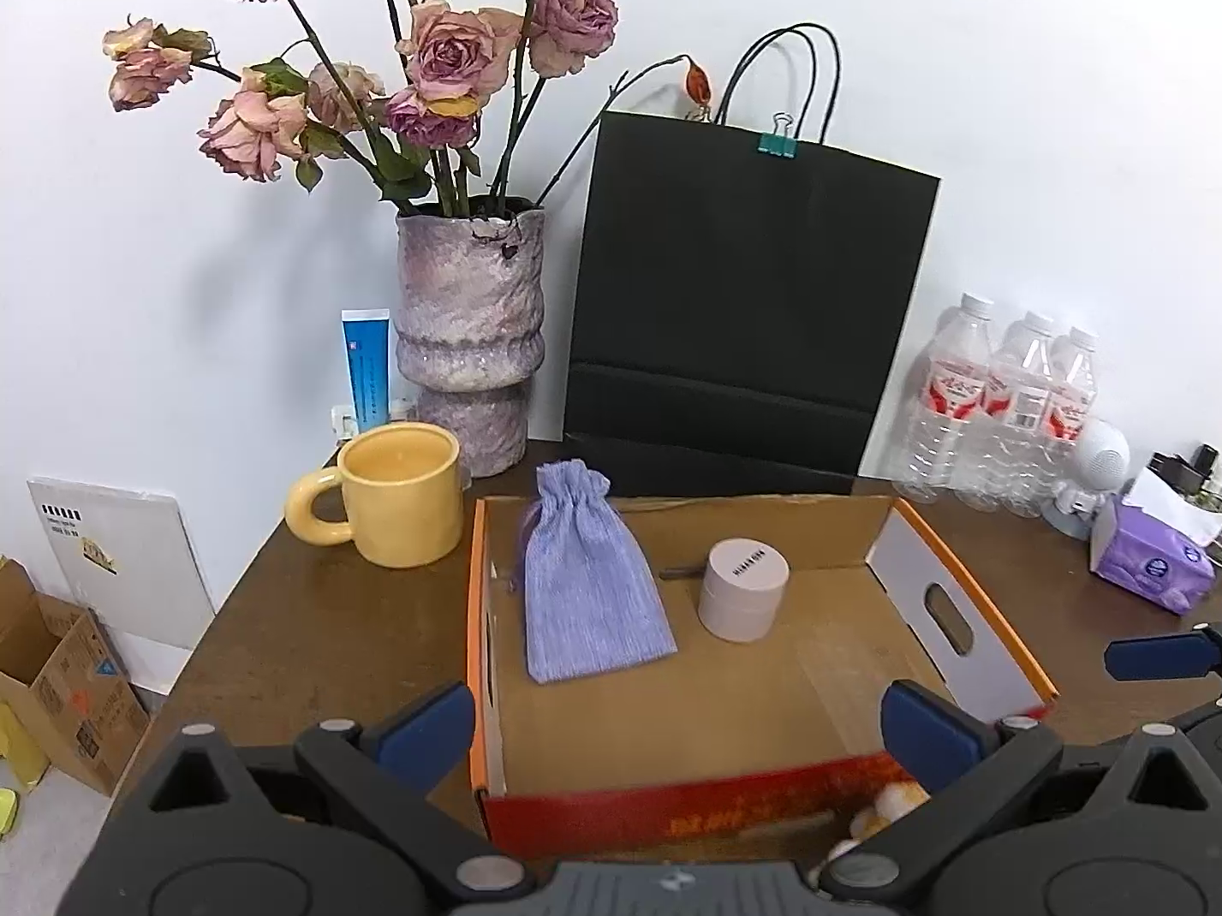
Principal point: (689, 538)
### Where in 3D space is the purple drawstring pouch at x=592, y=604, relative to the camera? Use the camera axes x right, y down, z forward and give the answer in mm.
(-55, 48, 402)

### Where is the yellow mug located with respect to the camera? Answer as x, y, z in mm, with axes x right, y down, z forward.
(-235, -51, 477)

